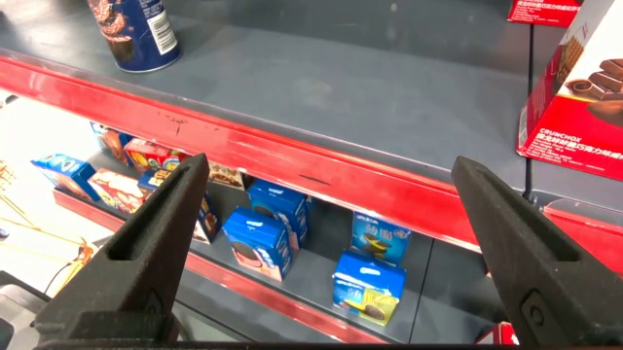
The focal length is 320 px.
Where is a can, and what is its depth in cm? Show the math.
Pixel: (132, 19)
Edges: (107, 41), (166, 16)
Size in the image = sqrt((166 - 107)^2 + (41 - 16)^2) = 64 px
Actual size: about 6.0 cm
Distance from the camera = focal length * actual size / size in the image = 320 * 6.0 / 64 = 30.0 cm
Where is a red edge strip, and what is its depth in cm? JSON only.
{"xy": [254, 291], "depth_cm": 64.3}
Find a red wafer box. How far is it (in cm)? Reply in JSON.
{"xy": [555, 14], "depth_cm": 32.5}
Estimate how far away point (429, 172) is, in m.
0.22
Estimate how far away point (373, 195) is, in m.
0.24
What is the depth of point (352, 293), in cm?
50.1
